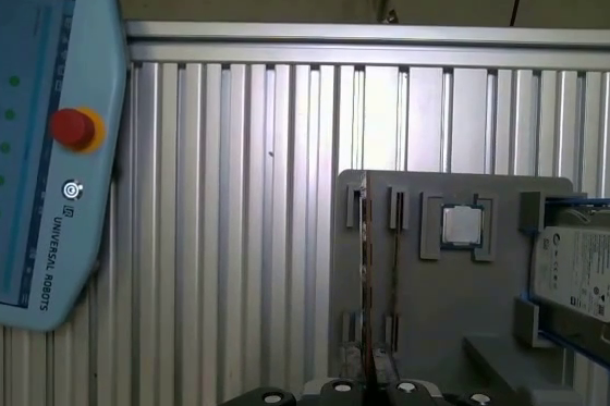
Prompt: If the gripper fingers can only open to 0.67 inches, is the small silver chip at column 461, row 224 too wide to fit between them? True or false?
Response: True

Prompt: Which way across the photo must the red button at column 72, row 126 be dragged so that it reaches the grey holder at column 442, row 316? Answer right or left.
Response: Right

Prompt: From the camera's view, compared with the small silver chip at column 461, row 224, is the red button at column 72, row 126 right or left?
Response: Left

